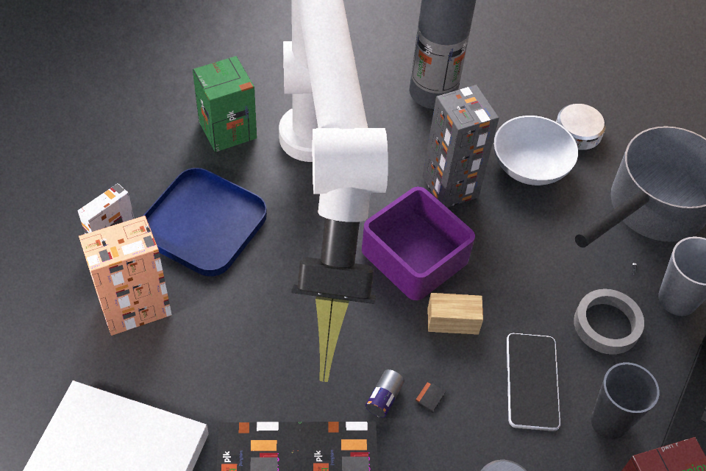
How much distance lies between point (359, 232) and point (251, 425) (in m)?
0.38

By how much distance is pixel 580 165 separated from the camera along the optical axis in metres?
1.67

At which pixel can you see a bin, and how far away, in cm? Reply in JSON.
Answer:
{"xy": [417, 243], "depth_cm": 154.9}

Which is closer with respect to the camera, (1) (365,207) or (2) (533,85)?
(1) (365,207)

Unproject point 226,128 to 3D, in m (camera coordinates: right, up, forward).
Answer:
(-0.212, 0.179, 1.606)

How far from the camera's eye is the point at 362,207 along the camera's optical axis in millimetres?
1194

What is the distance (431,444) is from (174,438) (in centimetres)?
35.6

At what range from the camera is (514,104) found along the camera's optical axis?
5.708 feet

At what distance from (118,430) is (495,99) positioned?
2.908 feet

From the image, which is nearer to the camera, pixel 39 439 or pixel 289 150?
pixel 39 439

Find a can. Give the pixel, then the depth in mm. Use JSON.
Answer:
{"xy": [582, 124], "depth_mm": 1672}

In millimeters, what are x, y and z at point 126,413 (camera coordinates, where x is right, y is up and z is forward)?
(-311, -245, 1322)

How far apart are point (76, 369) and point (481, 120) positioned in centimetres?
70.0

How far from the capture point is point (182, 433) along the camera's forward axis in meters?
1.31

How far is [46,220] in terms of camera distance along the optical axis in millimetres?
1543

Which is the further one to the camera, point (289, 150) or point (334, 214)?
point (289, 150)

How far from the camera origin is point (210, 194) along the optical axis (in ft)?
5.20

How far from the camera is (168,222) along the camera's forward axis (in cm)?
154.8

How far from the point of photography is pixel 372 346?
1.44 metres
